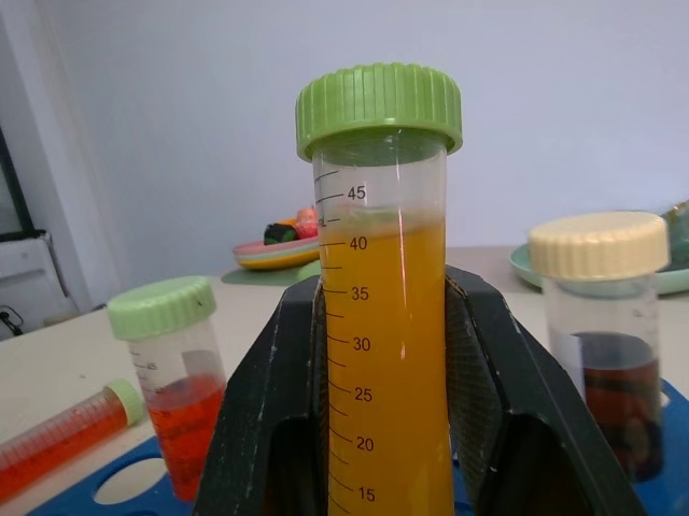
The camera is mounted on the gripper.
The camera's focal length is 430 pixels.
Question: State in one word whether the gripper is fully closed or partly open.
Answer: Open

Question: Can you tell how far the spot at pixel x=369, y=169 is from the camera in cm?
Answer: About 7.6 cm.

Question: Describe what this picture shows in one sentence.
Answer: A black gripper is in front of a pale table with capped plastic tubes of orange, red and dark liquid, a blue rack, and some colorful plates in the background.

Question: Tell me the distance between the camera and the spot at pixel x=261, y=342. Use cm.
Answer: About 7.0 cm.

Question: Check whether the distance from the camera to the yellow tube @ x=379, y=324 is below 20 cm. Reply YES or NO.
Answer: YES.

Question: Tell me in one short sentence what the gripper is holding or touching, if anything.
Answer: The gripper is holding a clear tube of orange-yellow liquid with a green cap.

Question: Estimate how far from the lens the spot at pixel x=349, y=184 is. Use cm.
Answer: About 7.8 cm.

